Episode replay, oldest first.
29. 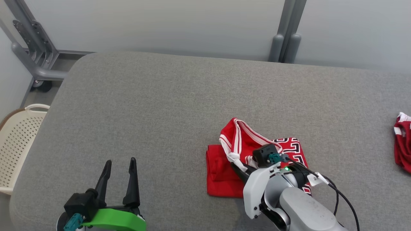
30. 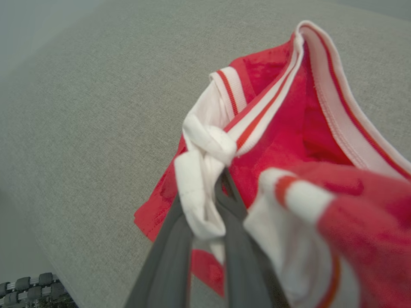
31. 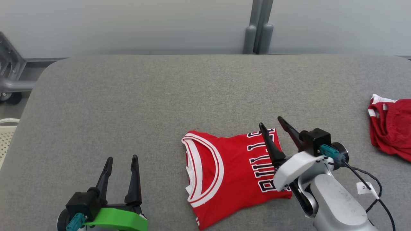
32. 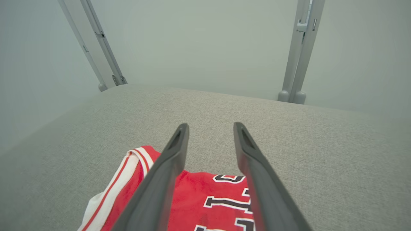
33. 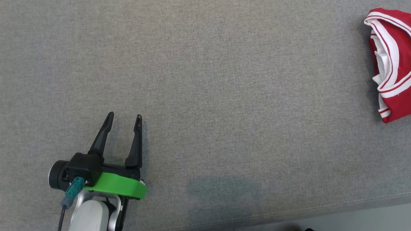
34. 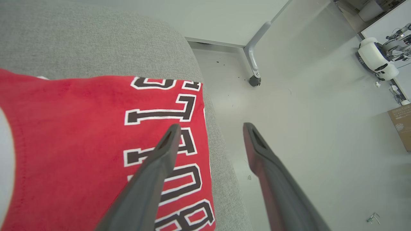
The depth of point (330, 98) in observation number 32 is 0.573 m.
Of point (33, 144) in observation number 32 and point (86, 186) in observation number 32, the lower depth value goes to point (86, 186) in observation number 32.
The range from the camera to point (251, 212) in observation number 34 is 0.601 m.
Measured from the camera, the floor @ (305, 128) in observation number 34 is 0.976 m away.
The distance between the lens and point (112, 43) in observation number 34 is 0.214 m.
